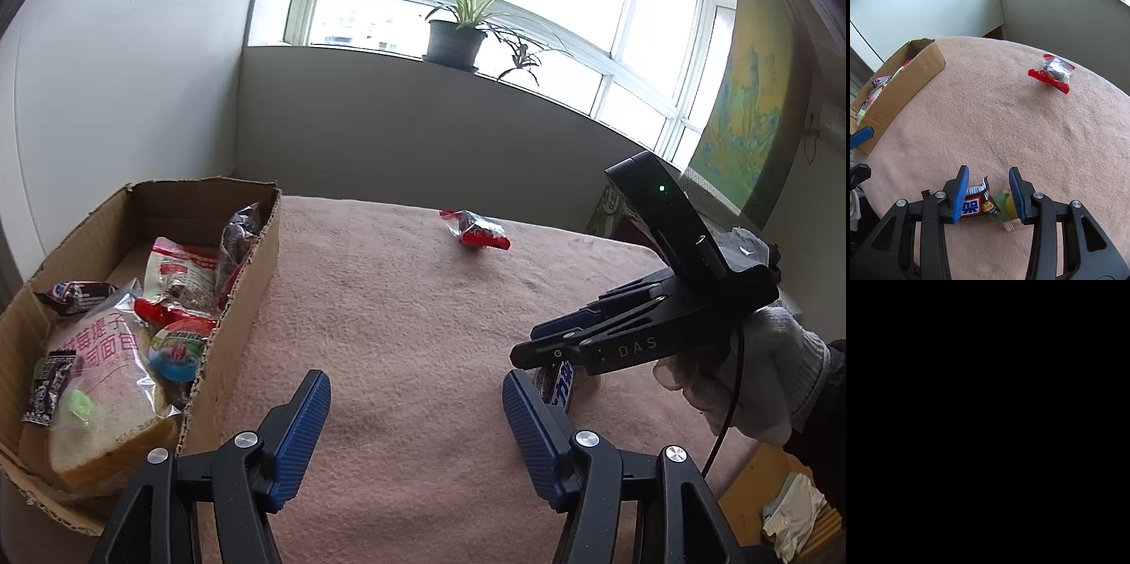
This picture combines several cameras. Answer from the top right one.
### So how far away from us is the chocolate bar at 975,201 in this picture?
Options: 0.059 metres | 0.106 metres
0.106 metres

### what depth is the small green-and-yellow packet at 1005,204 at
Options: 0.107 metres | 0.071 metres
0.107 metres

### Range to the pink cloth at 1008,129?
Options: 0.141 metres | 0.520 metres | 0.337 metres | 0.218 metres
0.141 metres

